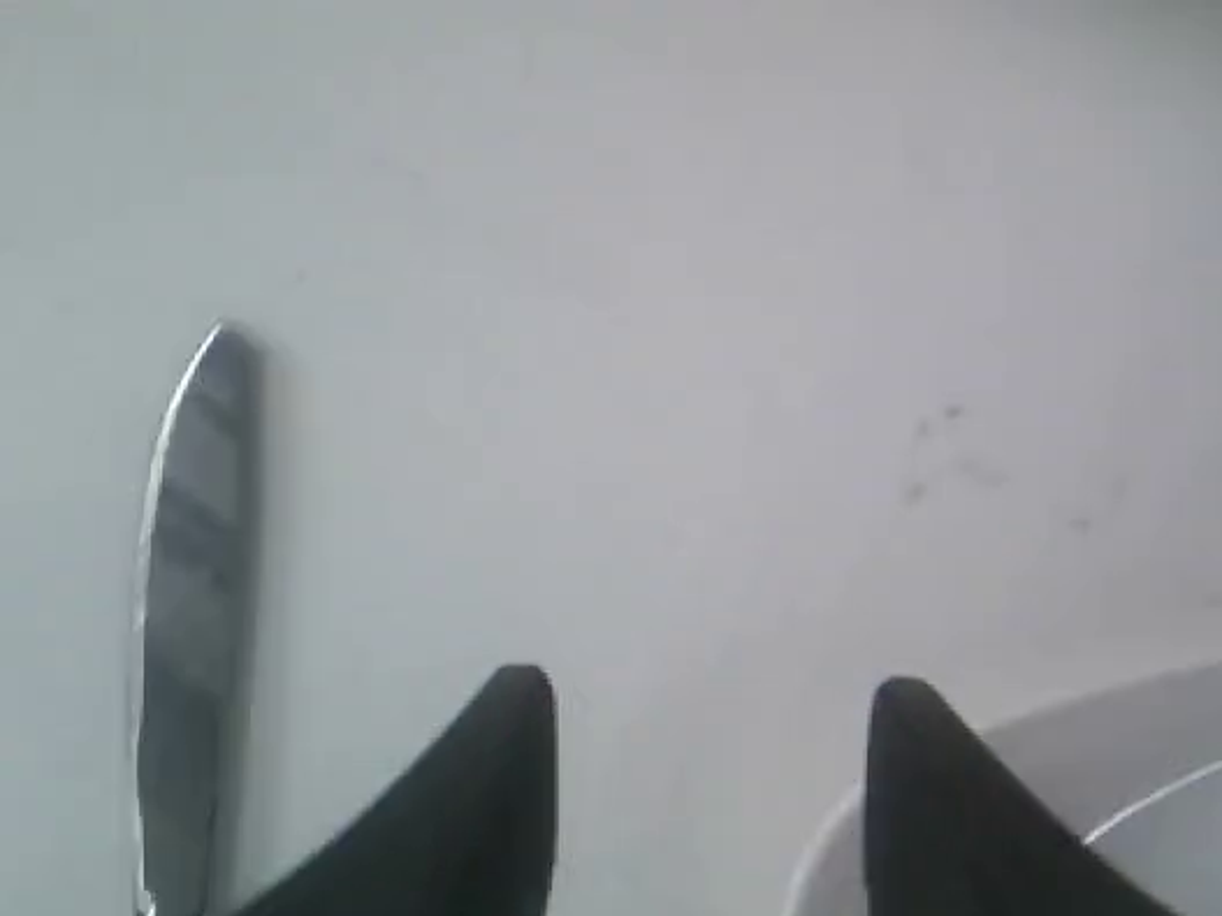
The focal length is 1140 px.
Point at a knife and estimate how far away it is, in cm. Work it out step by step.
Pixel: (198, 534)
Endpoints: (134, 642), (245, 652)
Span in pixels = √((245 - 134)² + (652 - 642)²) = 111 px
Actual span ≈ 2.0 cm
Distance from the camera = focal length × actual span / span in pixels = 1140 × 2.0 / 111 = 20.5 cm
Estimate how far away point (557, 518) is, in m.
0.22
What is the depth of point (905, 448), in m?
0.24
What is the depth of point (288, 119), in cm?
23.5
